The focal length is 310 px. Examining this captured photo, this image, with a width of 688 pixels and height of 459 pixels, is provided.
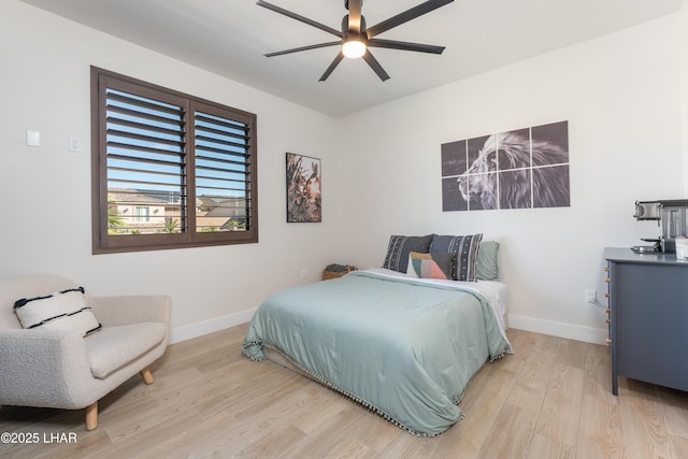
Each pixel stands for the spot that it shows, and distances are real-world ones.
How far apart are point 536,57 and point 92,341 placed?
13.9ft

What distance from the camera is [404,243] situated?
345 cm

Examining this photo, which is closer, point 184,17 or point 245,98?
point 184,17

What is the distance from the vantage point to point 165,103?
287 cm

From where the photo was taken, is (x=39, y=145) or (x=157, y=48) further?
(x=157, y=48)

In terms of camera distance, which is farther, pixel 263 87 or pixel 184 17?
pixel 263 87

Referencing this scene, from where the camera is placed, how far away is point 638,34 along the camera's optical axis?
8.20ft

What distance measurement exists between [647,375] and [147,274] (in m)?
3.70

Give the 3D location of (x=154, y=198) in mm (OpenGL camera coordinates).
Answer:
(-1728, 284, -2814)

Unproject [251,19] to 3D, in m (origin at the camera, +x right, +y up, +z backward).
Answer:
(-0.71, 1.61, -2.38)

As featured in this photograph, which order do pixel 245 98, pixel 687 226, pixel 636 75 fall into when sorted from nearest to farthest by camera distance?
1. pixel 687 226
2. pixel 636 75
3. pixel 245 98

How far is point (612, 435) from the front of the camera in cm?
156

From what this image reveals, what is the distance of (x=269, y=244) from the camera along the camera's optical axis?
3.76 m

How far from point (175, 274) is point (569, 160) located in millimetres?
3796

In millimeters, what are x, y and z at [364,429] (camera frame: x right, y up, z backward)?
(113, -1078, -1666)

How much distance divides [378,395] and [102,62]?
3238 mm

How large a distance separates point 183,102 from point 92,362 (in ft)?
7.75

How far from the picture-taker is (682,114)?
7.71ft

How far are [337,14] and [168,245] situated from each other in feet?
8.04

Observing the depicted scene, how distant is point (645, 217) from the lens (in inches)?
87.9

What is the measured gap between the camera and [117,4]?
2189mm

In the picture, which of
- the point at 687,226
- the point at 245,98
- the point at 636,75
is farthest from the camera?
the point at 245,98

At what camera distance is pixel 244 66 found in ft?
10.1
